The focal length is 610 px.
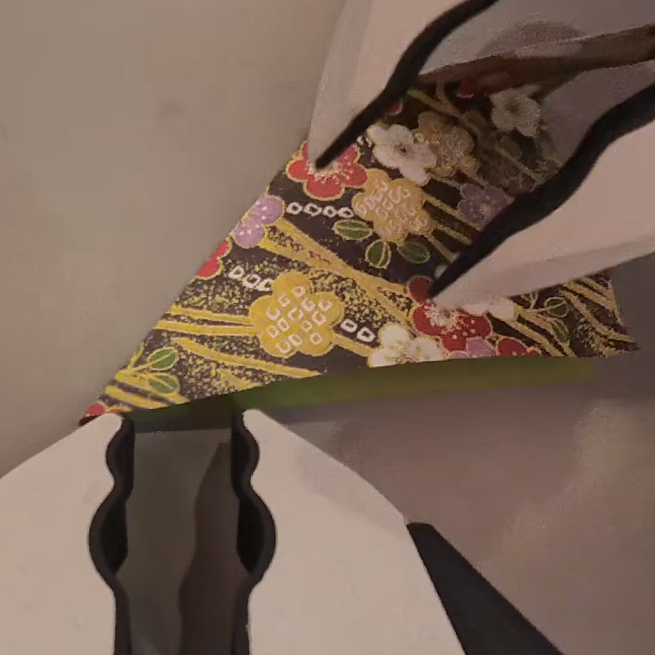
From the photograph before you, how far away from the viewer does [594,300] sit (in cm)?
21.0

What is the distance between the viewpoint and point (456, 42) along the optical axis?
0.22 metres

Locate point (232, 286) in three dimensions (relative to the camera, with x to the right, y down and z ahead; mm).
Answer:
(-25, -9, 157)

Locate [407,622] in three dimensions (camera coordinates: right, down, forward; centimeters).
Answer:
(1.0, 3.7, 7.5)

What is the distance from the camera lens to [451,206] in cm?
19.6

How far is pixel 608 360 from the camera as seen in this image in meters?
0.21

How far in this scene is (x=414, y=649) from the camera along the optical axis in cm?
7.1

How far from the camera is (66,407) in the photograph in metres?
0.14

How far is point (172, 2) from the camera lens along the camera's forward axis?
0.600 feet

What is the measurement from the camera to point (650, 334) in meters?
0.22

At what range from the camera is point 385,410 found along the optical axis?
0.17 meters
